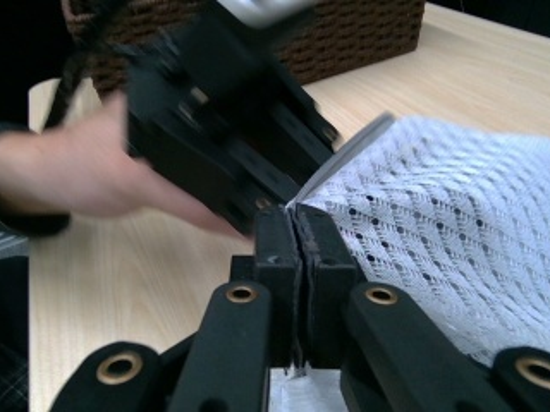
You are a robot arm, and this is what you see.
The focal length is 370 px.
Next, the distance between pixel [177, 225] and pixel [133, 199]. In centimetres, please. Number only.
12.0
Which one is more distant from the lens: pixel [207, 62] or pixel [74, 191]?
pixel [74, 191]
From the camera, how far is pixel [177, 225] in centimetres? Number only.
29.0
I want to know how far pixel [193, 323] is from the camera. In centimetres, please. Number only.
22.8
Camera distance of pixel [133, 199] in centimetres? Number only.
17.2
